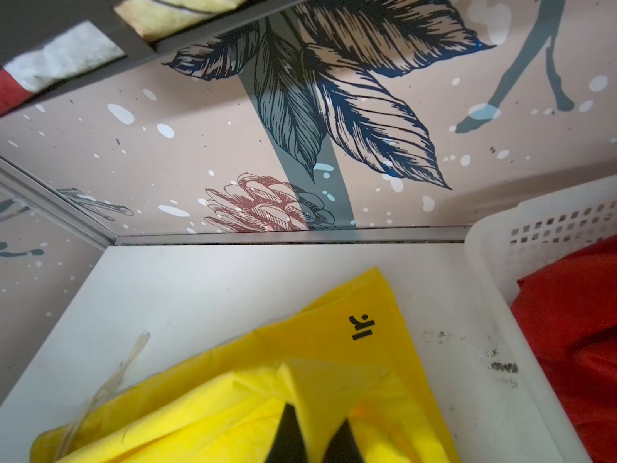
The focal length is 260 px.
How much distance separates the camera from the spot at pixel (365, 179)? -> 0.370 m
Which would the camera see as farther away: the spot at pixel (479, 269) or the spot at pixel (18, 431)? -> the spot at pixel (18, 431)
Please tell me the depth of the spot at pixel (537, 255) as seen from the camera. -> 0.261 m
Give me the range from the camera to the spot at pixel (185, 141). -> 0.387 m
